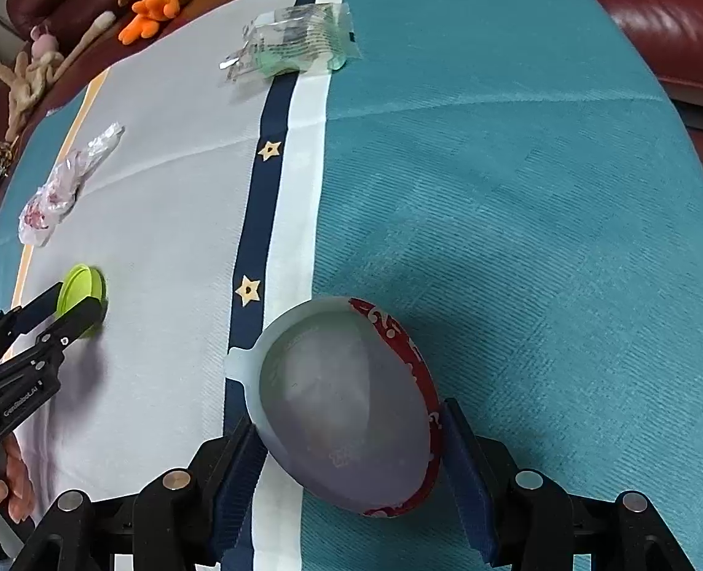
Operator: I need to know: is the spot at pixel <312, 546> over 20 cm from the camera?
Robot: No
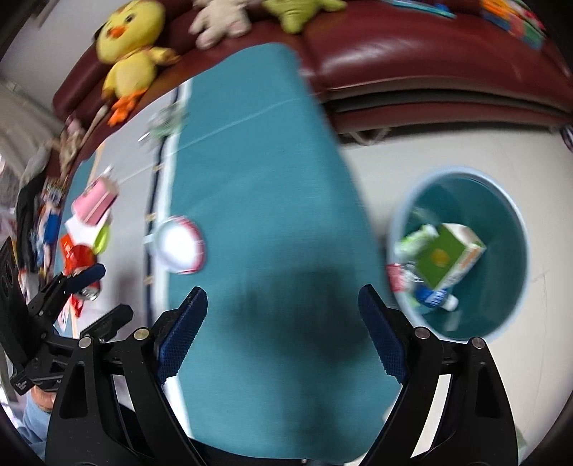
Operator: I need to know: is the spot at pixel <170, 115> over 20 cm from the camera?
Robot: Yes
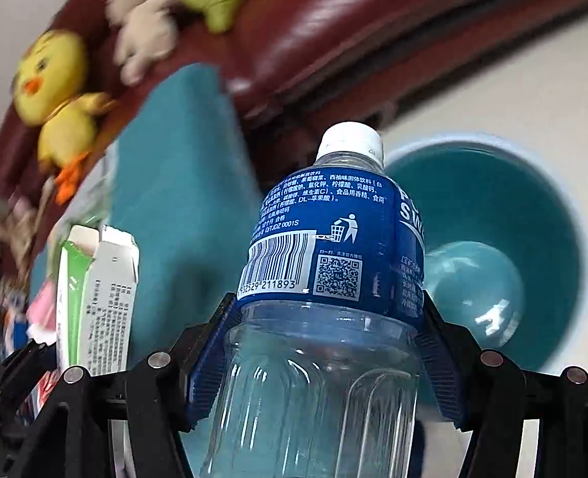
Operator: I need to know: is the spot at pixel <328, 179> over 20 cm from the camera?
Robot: No
